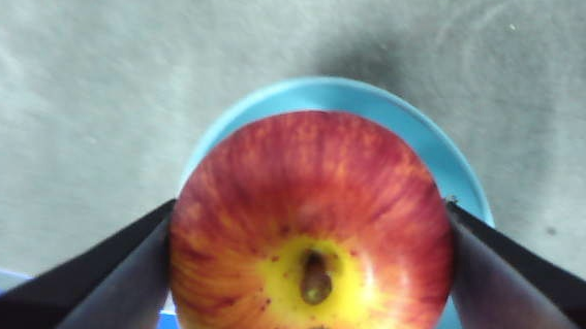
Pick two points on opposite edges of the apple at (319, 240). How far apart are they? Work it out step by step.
Physical size ≈ 6.5 cm
Opposite edges: (171, 240), (452, 240)
Apparent size = 452 − 171 = 281 px
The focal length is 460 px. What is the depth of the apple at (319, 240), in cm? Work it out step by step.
Depth = focal length × physical size / apparent size = 460 × 6.5 / 281 = 10.6 cm
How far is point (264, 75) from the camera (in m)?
0.236
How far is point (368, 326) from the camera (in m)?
0.099
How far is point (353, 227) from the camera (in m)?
0.098
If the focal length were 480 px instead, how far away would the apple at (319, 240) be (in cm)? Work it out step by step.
Depth = focal length × physical size / apparent size = 480 × 6.5 / 281 = 11.1 cm
